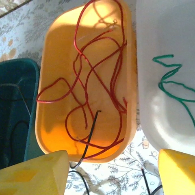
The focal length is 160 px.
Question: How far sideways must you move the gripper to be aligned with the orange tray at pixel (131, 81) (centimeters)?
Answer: right by 2.4

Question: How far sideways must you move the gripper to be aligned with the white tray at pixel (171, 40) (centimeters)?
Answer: right by 9.5

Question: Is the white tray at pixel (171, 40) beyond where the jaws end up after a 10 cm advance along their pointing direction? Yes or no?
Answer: yes

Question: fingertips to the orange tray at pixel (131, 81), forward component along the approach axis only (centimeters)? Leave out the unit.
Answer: 11.8

